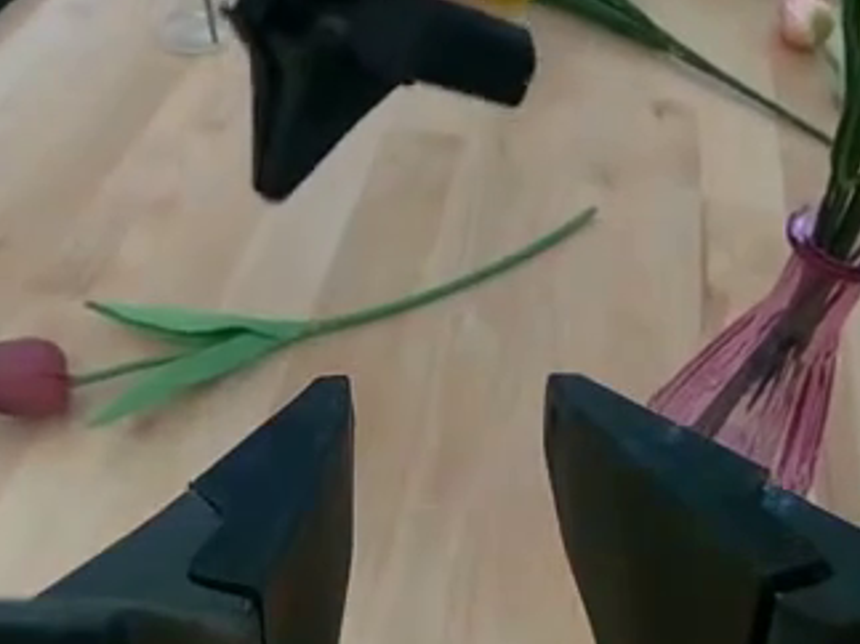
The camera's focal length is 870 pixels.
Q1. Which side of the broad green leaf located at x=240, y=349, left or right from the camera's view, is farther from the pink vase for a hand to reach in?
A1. left

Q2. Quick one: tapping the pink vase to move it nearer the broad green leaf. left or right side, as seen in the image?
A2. right

